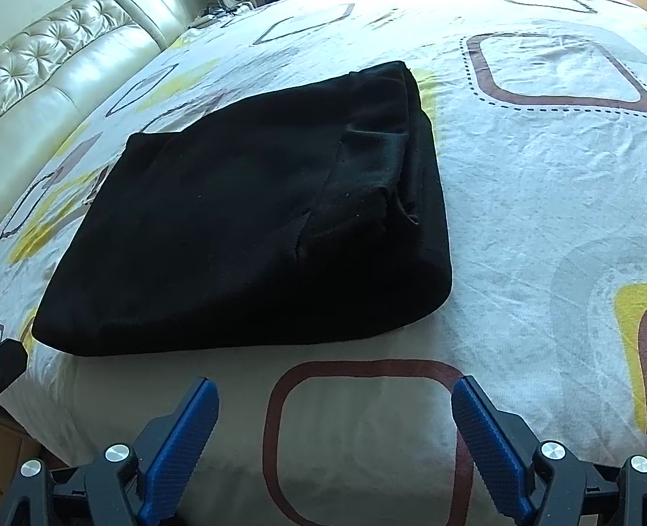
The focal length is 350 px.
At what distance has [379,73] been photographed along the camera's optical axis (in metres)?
0.200

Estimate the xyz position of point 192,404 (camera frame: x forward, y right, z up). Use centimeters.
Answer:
(9.2, -4.0, -4.2)

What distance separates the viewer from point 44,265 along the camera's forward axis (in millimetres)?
379

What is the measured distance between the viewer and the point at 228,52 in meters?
0.703

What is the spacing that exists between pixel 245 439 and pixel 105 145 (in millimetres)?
725

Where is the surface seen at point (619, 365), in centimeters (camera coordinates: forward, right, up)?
(9.9, 12.4, -4.1)

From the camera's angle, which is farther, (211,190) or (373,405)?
(211,190)

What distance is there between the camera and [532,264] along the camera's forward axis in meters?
0.144

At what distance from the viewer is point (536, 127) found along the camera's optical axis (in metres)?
0.207

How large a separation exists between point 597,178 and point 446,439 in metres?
0.183

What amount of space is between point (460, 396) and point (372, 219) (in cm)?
7.2

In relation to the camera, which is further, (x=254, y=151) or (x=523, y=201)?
(x=254, y=151)

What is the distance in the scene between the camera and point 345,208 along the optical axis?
13.8 cm

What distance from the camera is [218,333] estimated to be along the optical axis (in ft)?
0.525

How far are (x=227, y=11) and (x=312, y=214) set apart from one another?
85.56 inches

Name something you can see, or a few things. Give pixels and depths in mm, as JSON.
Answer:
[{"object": "bedsheet", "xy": [555, 184], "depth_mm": 170}]

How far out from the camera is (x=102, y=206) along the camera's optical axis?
271 millimetres

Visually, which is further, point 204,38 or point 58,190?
point 204,38
